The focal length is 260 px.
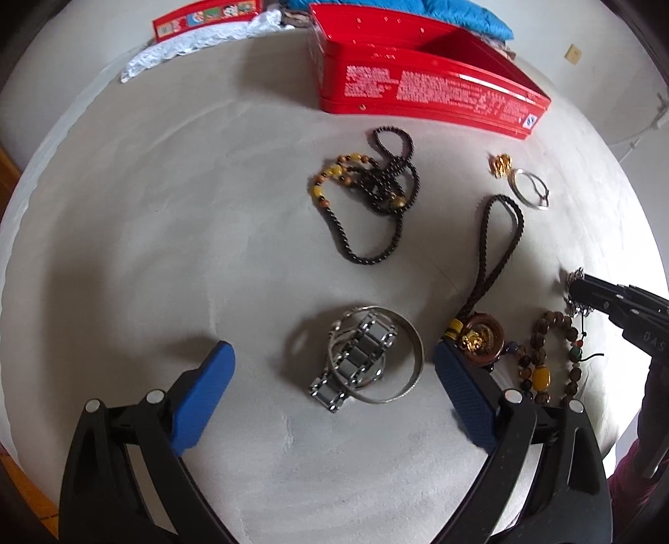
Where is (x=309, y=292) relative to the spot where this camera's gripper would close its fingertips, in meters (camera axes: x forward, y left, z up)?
(0.001, 0.014, 0.026)

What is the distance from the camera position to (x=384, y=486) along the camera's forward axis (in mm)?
99

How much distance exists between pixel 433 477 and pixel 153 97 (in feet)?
1.45

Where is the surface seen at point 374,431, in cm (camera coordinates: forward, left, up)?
(11.0, -1.9, -7.7)

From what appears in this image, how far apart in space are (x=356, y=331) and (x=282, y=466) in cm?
7.9

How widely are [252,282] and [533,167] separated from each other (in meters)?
0.28

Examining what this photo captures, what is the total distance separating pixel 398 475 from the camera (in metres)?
0.10

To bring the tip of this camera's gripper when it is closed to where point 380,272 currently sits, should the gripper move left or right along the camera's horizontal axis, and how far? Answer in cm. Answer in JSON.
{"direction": "right", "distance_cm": 2.4}

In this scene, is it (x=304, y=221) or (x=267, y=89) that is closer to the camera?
(x=304, y=221)

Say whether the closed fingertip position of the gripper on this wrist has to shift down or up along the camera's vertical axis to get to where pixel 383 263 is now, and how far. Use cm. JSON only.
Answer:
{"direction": "up", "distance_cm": 4.1}

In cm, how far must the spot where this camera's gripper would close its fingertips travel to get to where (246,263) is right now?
6.4

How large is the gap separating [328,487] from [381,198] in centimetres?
16.7

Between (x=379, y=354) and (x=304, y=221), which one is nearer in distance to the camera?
(x=379, y=354)

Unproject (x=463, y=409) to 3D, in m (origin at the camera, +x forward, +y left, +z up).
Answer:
(0.077, -0.047, -0.049)

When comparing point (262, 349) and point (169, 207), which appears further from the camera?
point (169, 207)

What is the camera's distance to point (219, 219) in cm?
14.3

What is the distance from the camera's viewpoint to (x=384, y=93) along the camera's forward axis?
168 mm

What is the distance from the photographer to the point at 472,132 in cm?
19.7

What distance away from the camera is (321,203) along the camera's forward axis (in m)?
0.15

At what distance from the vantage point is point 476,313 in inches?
5.03

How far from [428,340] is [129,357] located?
0.17m

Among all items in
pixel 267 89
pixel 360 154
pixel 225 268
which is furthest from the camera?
pixel 267 89

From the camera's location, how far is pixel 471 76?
146mm

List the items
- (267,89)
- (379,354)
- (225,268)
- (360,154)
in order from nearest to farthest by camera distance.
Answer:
1. (379,354)
2. (225,268)
3. (360,154)
4. (267,89)

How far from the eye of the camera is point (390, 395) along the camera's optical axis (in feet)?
0.38

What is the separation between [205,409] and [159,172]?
176mm

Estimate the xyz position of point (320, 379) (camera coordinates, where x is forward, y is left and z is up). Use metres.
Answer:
(0.105, 0.007, -0.045)
